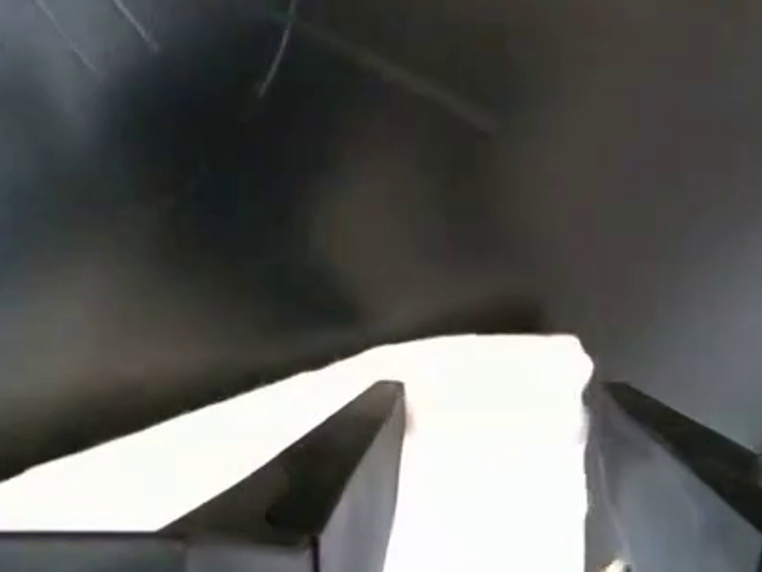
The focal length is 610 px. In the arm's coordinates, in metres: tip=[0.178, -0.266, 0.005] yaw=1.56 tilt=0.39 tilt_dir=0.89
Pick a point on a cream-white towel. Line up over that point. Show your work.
Cream-white towel: at (484, 473)
Where the gripper would land: (506, 413)
Error right in the image: about -0.006 m
Error up in the image: about -0.009 m
Image right, in the arm's axes = (cos(yaw), sin(yaw)) = (cos(1.56), sin(1.56)) = (0.011, 1.000)
Image up, in the arm's axes = (-sin(yaw), cos(yaw)) = (-1.000, 0.011)
Move = error right * image right + error up * image up = -0.006 * (0.011, 1.000) + (-0.009) * (-1.000, 0.011) = (0.009, -0.006) m
New position = tip + move = (0.178, -0.266) + (0.009, -0.006) = (0.187, -0.272) m
Length of the move = sqrt(0.009^2 + (-0.006)^2) = 0.011 m
Lined up before the move (within 0.02 m)? 0.011 < 0.02, so yes
